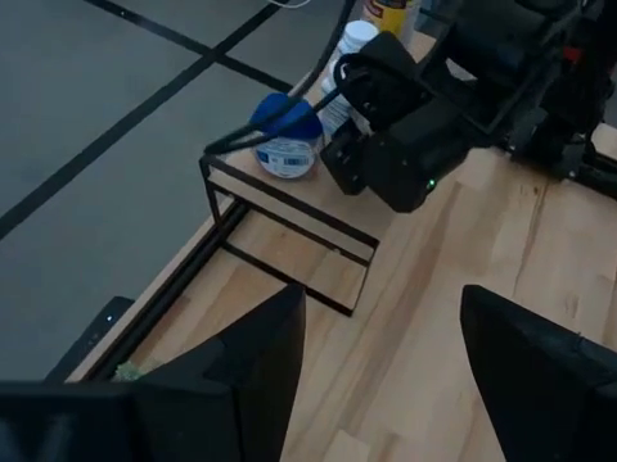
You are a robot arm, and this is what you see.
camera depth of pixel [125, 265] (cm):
152.5
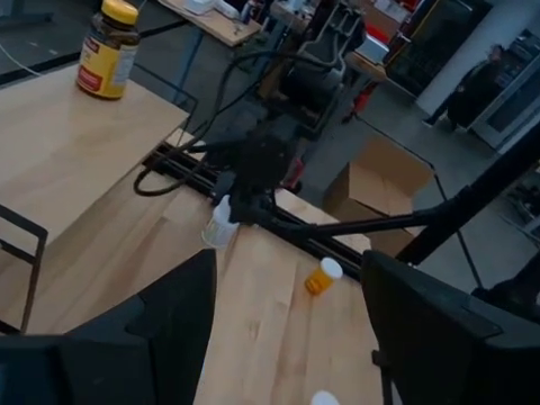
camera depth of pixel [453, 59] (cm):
543.6
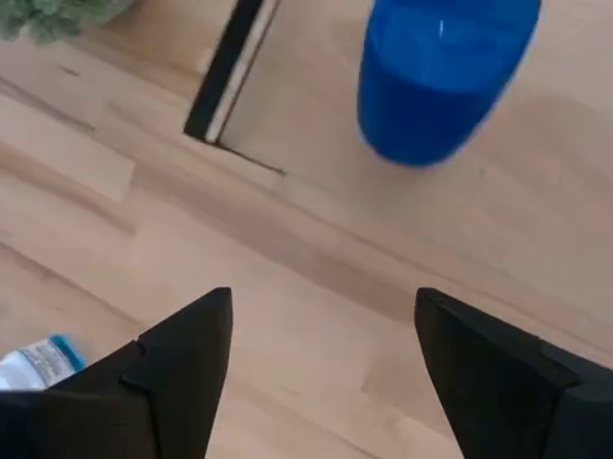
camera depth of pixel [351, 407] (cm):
35.4
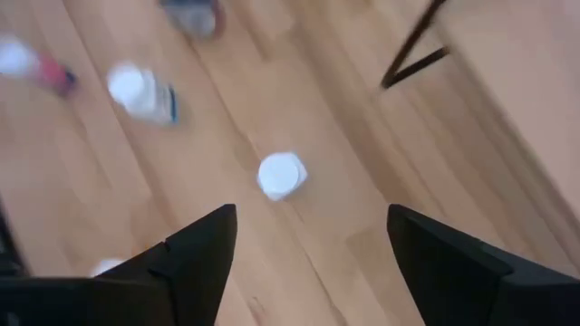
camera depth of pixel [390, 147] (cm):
35.9
